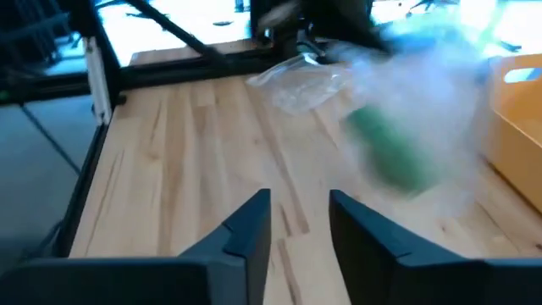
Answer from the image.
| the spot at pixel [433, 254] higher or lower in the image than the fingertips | Lower |
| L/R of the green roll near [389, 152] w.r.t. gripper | Right |
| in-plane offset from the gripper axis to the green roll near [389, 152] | 16.4 cm to the right and 9.2 cm down |
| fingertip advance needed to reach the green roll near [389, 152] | 29.7 cm |
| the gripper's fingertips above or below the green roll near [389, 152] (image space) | Below |
